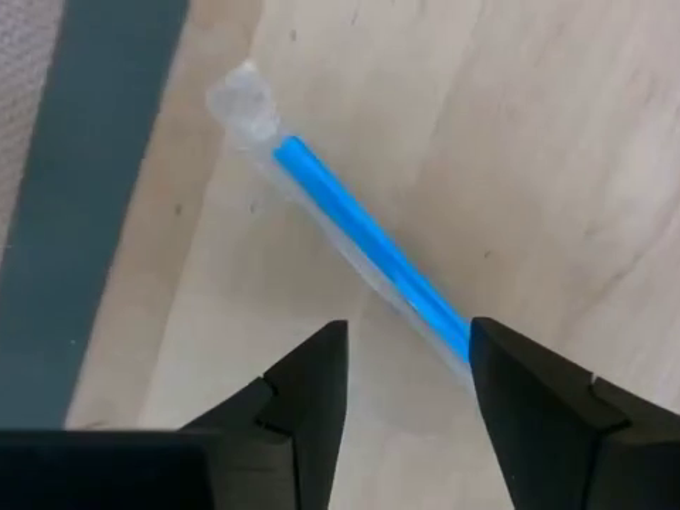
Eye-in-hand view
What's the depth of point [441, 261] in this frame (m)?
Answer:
0.11 m
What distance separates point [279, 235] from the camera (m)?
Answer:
0.11 m
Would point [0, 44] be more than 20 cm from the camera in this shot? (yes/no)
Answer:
No
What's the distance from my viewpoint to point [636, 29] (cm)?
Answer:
10 cm
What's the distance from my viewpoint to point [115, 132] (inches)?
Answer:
4 in
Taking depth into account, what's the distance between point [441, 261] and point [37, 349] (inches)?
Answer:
4 in
